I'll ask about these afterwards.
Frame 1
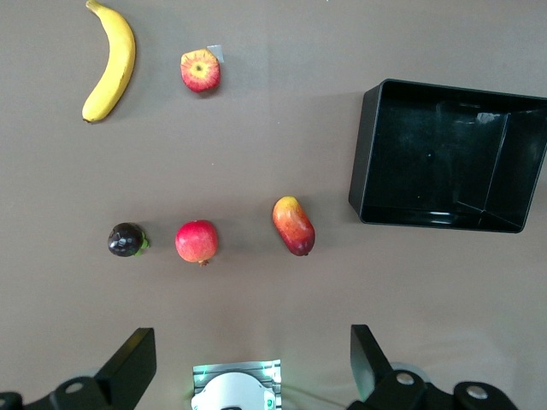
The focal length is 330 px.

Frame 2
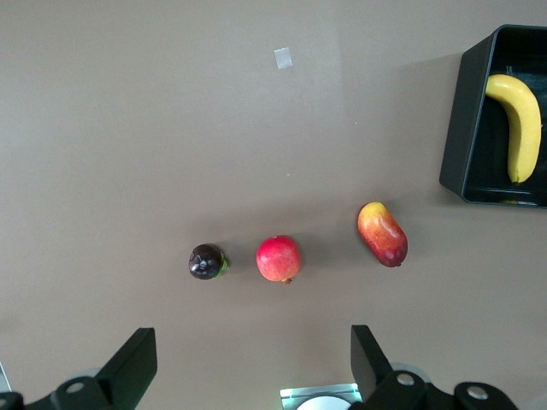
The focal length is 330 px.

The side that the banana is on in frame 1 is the left.
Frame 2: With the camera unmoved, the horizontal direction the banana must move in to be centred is left.
